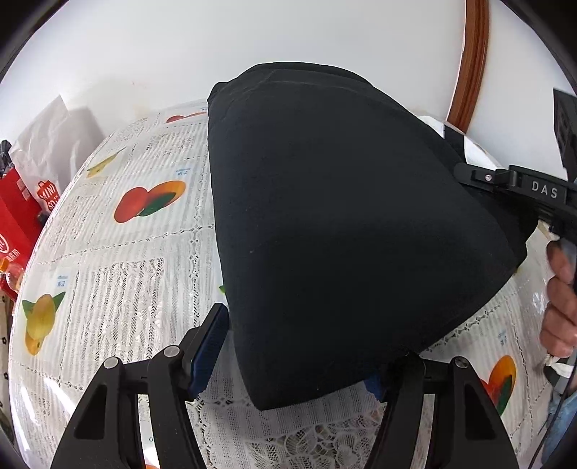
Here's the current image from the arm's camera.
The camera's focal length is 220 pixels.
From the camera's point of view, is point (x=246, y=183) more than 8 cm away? yes
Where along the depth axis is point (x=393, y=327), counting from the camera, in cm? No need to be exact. About 8 cm from the camera.
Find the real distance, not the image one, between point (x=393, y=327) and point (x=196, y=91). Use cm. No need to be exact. 53 cm or so.
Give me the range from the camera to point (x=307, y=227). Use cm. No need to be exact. 9 cm or so.
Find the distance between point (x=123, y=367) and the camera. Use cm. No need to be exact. 6 cm from the camera.
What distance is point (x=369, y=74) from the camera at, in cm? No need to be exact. 38 cm from the camera.
